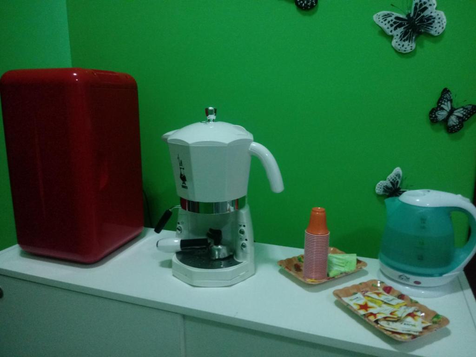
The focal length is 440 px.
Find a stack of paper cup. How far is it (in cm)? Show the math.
Position in the image: (316, 246)
Edges: (315, 278), (318, 207)
Size in the image = √((318 - 315)² + (278 - 207)²) = 71 px
Physical size ≈ 15.1 cm
Distance = focal length · physical size / size in the image = 440 · 15.1 / 71 = 93.6 cm
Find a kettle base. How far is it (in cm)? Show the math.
Position in the image: (419, 290)
Edges: (379, 279), (457, 291)
Size in the image = √((457 - 379)² + (291 - 279)²) = 79 px
Physical size ≈ 16.4 cm
Distance = focal length · physical size / size in the image = 440 · 16.4 / 79 = 91.3 cm
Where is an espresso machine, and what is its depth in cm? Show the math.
Position in the image: (214, 201)
Edges: (209, 286), (215, 109)
Size in the image = √((215 - 209)² + (286 - 109)²) = 177 px
Physical size ≈ 37.6 cm
Distance = focal length · physical size / size in the image = 440 · 37.6 / 177 = 93.5 cm
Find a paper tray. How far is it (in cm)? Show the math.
Position in the image: (393, 292)
Edges: (334, 290), (441, 327)
Size in the image = √((441 - 334)² + (327 - 290)²) = 113 px
Physical size ≈ 21.9 cm
Distance = focal length · physical size / size in the image = 440 · 21.9 / 113 = 85.3 cm
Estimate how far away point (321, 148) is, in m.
1.110
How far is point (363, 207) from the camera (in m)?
1.110
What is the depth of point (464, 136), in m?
1.003
